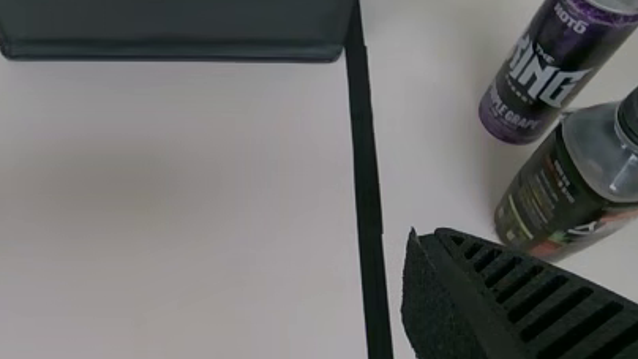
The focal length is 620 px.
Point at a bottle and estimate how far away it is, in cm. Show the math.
Location: (611, 160)
Endpoints: (567, 113), (633, 217)
Span in pixels = sqrt((633 - 567)^2 + (217 - 113)^2) = 123 px
True span ≈ 7.3 cm
Depth = focal length * true span / span in pixels = 620 * 7.3 / 123 = 36.8 cm
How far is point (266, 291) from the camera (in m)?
0.448
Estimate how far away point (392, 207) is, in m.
0.478
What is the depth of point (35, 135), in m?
0.499
